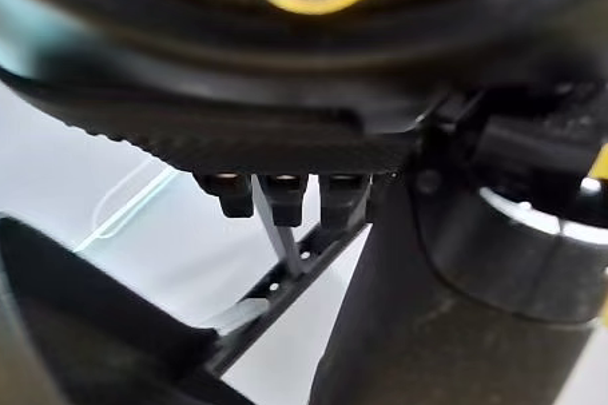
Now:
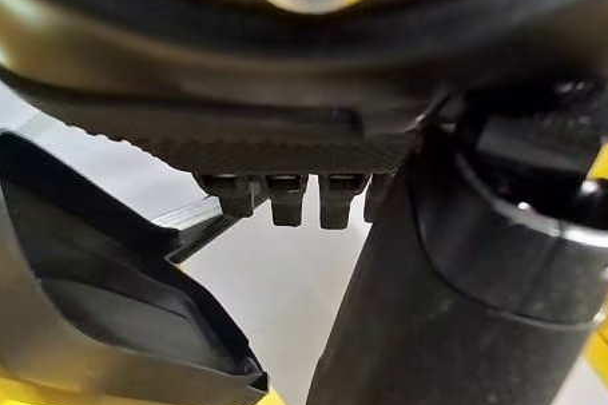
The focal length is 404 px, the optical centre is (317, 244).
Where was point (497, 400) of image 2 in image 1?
on the gripper
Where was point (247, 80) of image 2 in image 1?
on the gripper
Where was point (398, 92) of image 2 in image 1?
on the gripper
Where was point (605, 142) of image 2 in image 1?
on the gripper
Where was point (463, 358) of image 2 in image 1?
on the gripper
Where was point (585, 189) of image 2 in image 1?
on the gripper
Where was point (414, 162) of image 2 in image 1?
on the gripper
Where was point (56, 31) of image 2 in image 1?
on the gripper
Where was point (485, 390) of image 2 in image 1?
on the gripper
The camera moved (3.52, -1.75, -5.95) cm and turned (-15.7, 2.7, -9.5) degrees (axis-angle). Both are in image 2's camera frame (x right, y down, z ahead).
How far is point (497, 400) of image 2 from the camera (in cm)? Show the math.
Match in image 1: it moves with the camera, so can't triangulate
Depth ≈ 6.3 cm
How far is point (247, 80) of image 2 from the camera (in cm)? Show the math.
Match in image 1: it moves with the camera, so can't triangulate
Depth ≈ 5.1 cm
